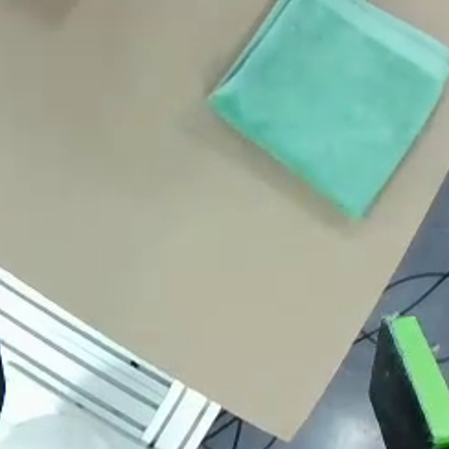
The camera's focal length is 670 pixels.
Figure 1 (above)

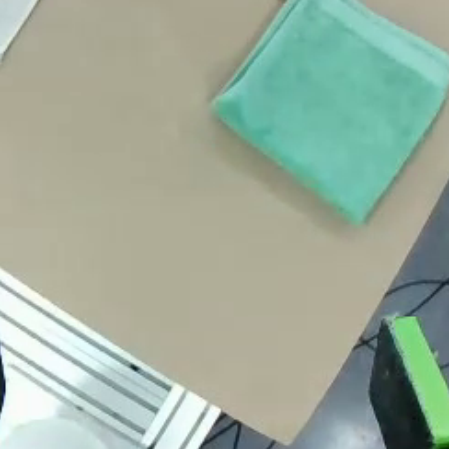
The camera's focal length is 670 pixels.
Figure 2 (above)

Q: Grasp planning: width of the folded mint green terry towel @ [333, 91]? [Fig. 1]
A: 17.4 cm
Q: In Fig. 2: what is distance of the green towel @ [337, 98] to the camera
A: Close to 59.2 cm.
